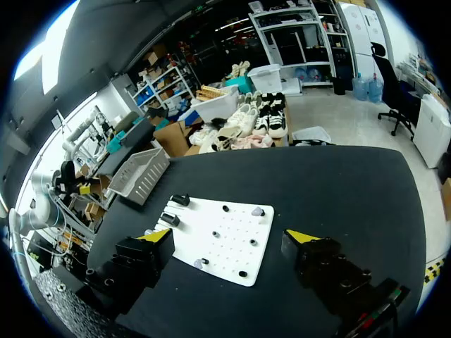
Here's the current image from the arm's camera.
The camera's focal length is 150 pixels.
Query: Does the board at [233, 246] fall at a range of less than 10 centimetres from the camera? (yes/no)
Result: no
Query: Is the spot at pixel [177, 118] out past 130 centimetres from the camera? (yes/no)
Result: yes
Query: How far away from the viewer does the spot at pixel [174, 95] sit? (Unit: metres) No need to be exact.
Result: roughly 3.30 metres
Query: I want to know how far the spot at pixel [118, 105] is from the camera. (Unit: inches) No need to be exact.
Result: roughly 136 inches
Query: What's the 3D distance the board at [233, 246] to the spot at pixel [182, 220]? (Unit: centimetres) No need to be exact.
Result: roughly 15 centimetres
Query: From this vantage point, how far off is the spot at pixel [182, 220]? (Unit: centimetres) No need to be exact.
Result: roughly 34 centimetres
